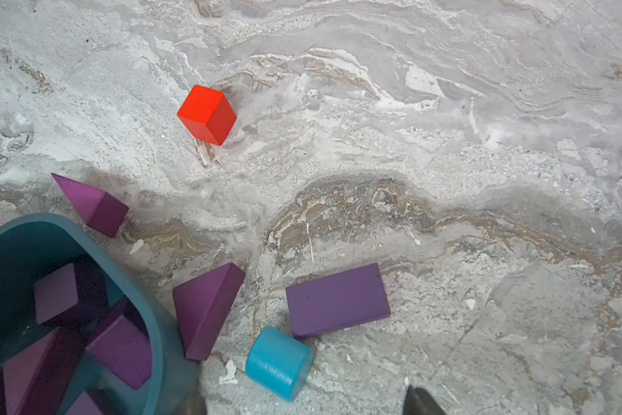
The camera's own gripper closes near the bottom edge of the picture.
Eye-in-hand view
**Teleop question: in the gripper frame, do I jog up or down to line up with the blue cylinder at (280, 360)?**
down

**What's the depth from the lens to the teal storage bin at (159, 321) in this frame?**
19.3 cm

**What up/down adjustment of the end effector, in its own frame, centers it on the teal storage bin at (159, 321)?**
down 5.1 cm

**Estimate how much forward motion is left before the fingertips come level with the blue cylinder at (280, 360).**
8.2 cm

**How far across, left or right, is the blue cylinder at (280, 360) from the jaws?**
left 1.7 cm

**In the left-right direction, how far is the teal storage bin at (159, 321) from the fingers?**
left 8.0 cm

